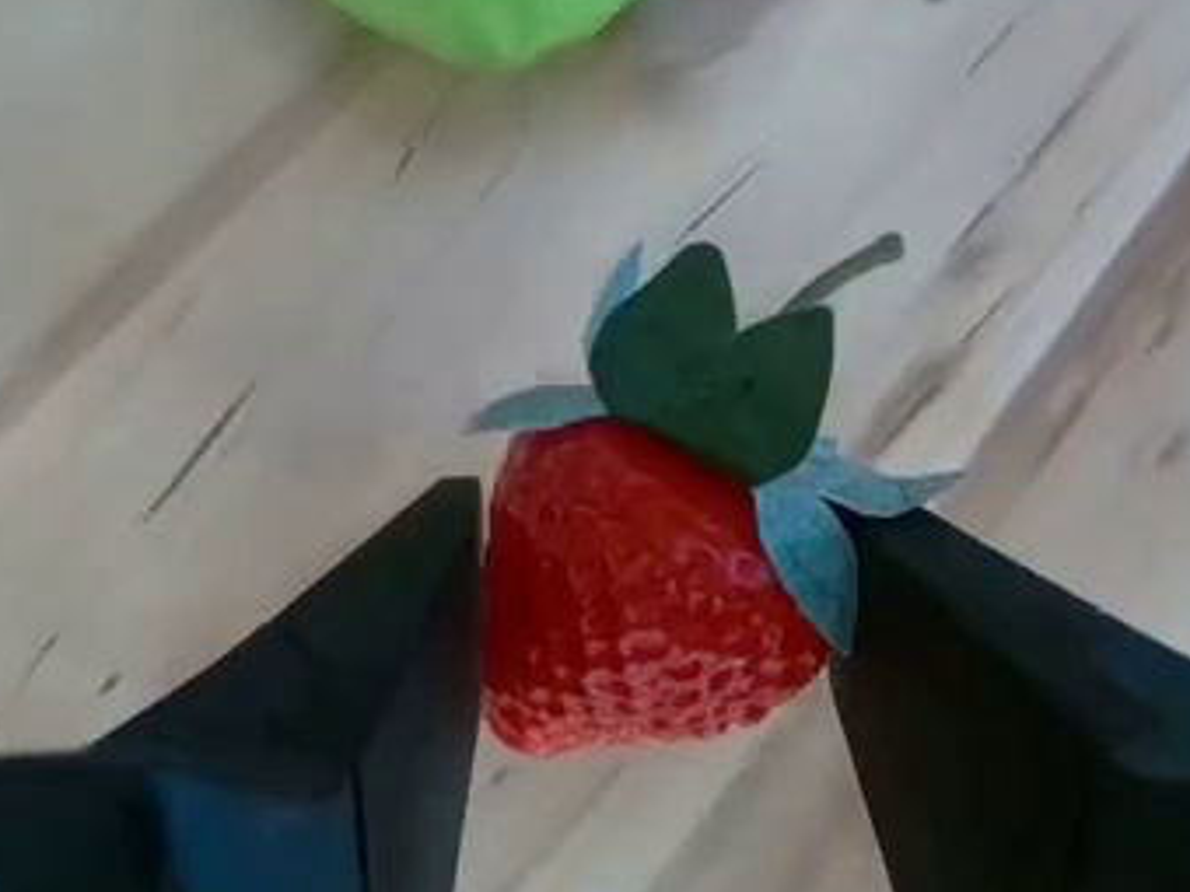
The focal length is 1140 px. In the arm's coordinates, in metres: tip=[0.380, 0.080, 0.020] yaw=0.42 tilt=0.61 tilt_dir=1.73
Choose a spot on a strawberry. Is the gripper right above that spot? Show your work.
Strawberry: at (631, 571)
Going straight down, the gripper lands at: (656, 525)
Gap right in the image ≈ -0.005 m
Gap up in the image ≈ -0.004 m
Image right, in the arm's axes = (cos(yaw), sin(yaw)) = (cos(0.42), sin(0.42)) = (0.913, 0.408)
Image up, in the arm's axes = (-sin(yaw), cos(yaw)) = (-0.408, 0.913)
Move = gap right × image right + gap up × image up = -0.005 × (0.913, 0.408) + (-0.004) × (-0.408, 0.913) = (-0.003, -0.006) m
Goal = tip + move = (0.380, 0.080) + (-0.003, -0.006) = (0.377, 0.074) m
Distance to move = √((-0.003)² + (-0.006)²) = 0.007 m
Lined up (within 0.02 m)? 0.007 < 0.02, so yes
